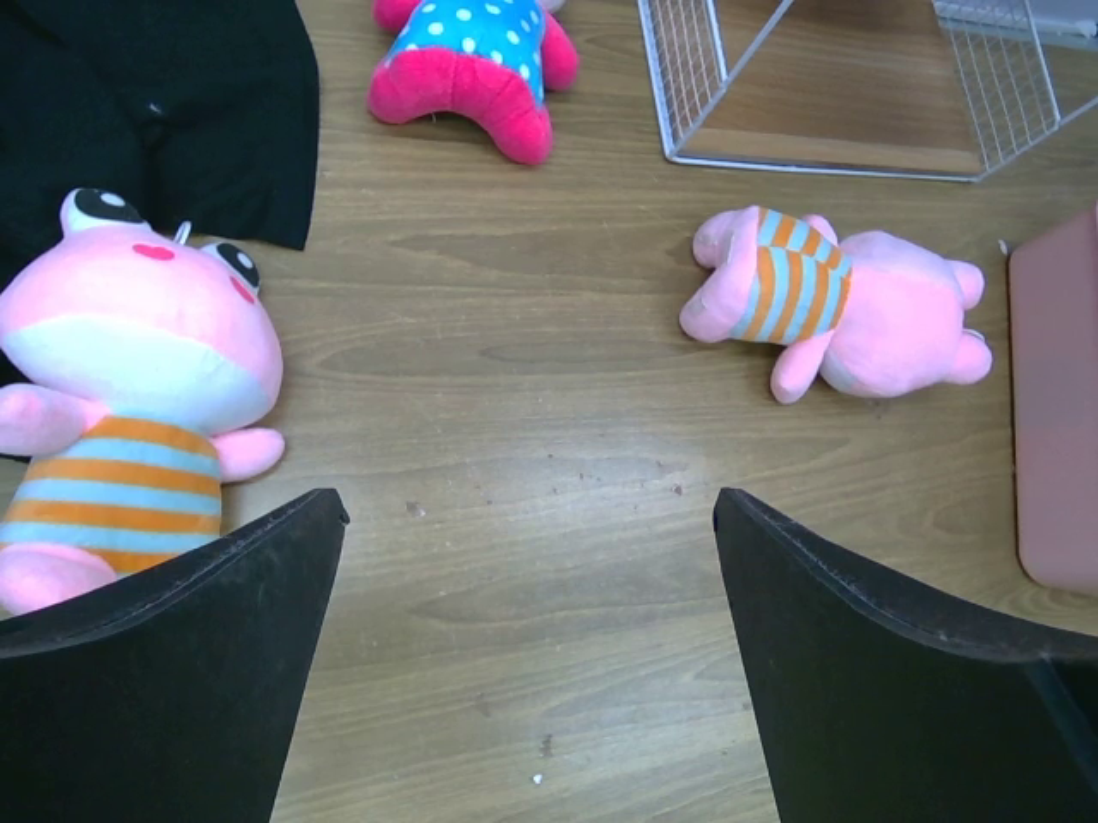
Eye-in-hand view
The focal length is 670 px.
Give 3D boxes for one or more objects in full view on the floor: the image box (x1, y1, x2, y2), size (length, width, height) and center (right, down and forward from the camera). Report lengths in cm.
pink plush toy: [679, 206, 992, 403]; [19.1, 11.0, 8.6]; [18.7, -6.4, 44.8] cm

